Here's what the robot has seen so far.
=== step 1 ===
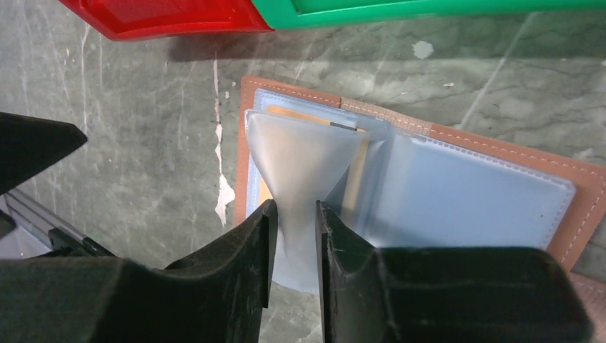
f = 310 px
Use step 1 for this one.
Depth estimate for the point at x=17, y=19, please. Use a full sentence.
The camera's distance to the point at x=17, y=19 comes out to 0.314 metres.
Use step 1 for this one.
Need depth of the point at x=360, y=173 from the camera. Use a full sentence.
The distance from the camera to the point at x=360, y=173 is 0.139 metres.
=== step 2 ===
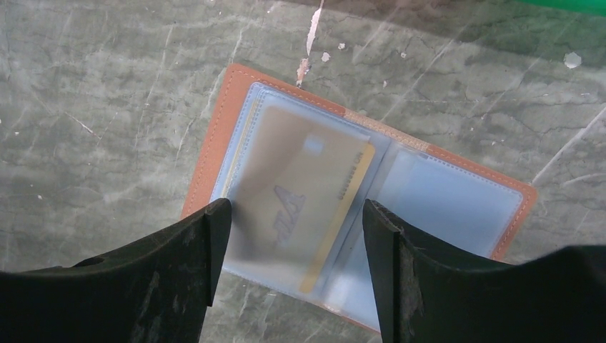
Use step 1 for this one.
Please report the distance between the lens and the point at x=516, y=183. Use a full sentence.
The depth at the point at x=516, y=183 is 0.115 metres.
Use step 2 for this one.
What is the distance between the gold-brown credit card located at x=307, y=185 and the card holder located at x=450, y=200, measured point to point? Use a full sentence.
The segment joining the gold-brown credit card located at x=307, y=185 and the card holder located at x=450, y=200 has a length of 0.071 metres.
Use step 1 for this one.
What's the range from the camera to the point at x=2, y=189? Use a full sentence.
The camera is separated from the point at x=2, y=189 by 0.174 metres.
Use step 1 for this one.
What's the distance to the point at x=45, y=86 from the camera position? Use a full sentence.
From where the picture was taken, the point at x=45, y=86 is about 0.321 metres away.
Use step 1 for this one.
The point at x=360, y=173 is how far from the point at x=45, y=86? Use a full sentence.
In the real scene, the point at x=45, y=86 and the point at x=360, y=173 are separated by 0.361 metres, point to point.
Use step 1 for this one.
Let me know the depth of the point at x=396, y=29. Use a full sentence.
The estimated depth of the point at x=396, y=29 from the camera is 0.123 metres.
